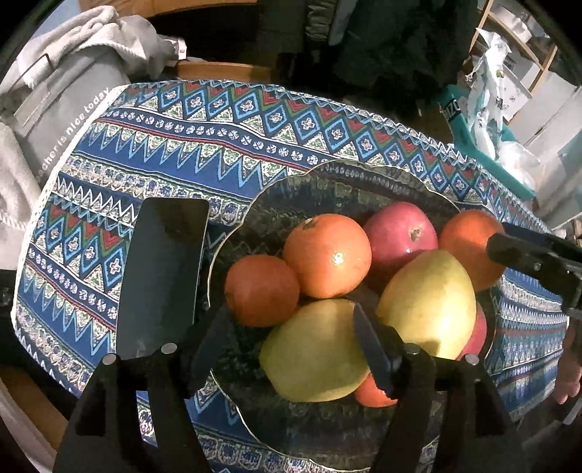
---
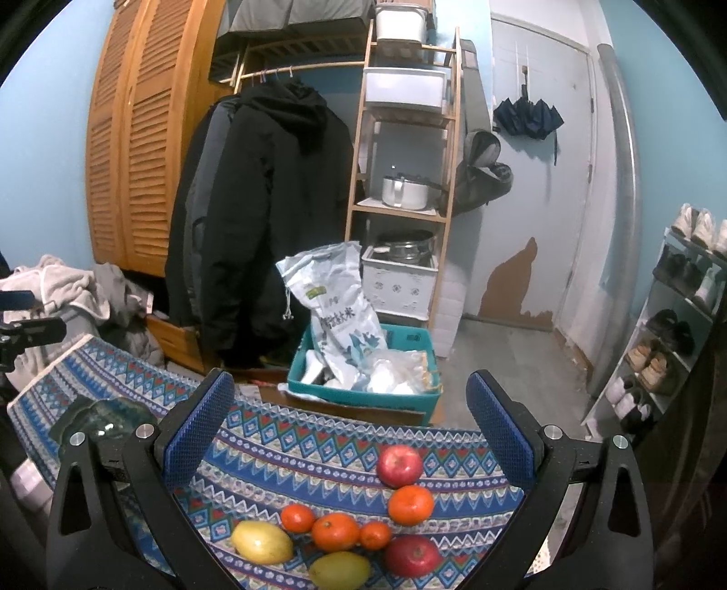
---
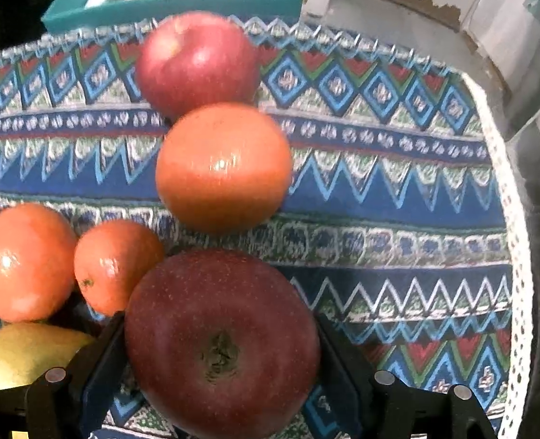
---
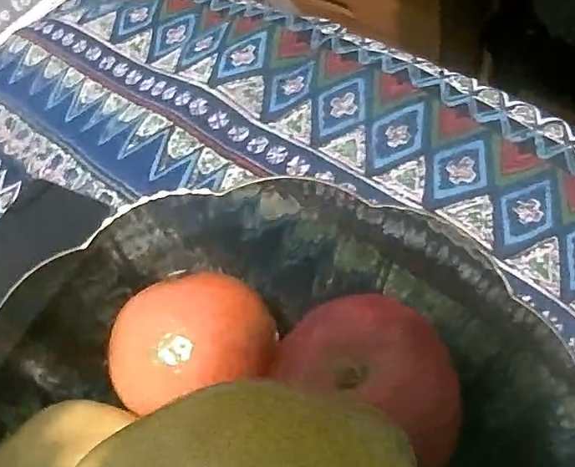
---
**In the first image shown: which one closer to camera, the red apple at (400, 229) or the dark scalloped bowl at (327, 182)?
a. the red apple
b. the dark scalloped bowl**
a

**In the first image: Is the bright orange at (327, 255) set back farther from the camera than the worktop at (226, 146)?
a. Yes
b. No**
b

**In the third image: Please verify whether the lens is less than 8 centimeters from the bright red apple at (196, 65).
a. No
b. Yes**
a

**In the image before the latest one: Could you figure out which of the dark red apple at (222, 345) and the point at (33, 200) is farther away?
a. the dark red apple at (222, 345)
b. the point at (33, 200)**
b

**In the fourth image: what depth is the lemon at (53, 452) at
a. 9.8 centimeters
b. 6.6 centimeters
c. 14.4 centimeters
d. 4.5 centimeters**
c

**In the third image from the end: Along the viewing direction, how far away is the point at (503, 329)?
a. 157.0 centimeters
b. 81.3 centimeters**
a

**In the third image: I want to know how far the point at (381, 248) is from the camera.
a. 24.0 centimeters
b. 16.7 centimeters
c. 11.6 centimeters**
b

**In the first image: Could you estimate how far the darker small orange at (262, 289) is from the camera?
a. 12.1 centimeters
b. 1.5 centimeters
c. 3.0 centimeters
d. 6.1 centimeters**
a

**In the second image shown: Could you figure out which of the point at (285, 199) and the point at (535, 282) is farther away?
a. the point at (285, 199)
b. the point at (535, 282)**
b

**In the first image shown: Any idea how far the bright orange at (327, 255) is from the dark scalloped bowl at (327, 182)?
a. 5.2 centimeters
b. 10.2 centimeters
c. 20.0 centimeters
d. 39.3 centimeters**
b

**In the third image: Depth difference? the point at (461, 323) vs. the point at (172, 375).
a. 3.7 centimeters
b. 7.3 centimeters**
b

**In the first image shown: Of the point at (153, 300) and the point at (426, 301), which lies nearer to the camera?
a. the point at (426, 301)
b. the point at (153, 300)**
a

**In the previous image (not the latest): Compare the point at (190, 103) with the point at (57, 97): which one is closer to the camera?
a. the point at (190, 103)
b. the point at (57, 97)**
a

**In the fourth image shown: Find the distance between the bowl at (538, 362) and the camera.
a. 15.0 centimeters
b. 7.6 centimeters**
a

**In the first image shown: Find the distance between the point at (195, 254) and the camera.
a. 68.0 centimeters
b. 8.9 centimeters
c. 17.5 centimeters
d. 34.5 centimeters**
c

